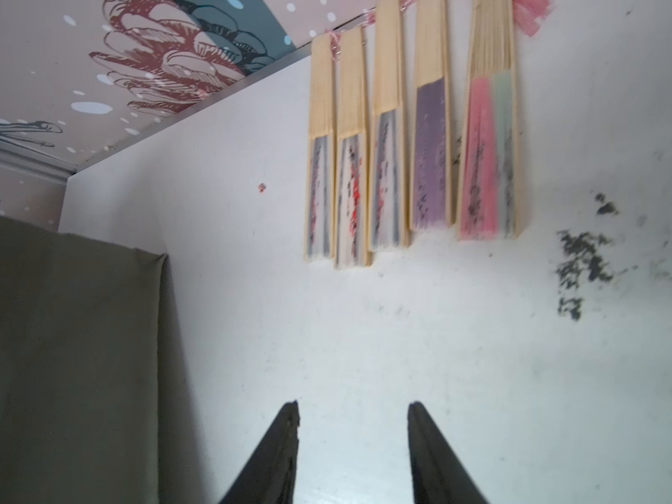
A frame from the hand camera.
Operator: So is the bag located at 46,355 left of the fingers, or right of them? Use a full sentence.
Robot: From the hand's current position, the bag located at 46,355 is to the left.
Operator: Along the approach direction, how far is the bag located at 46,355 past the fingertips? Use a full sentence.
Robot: The gripper's remaining advance to be level with the bag located at 46,355 is 112 mm.
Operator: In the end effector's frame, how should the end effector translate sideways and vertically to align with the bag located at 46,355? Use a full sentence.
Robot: To center the bag located at 46,355 on the tool axis, the gripper moves 252 mm left and 87 mm down.
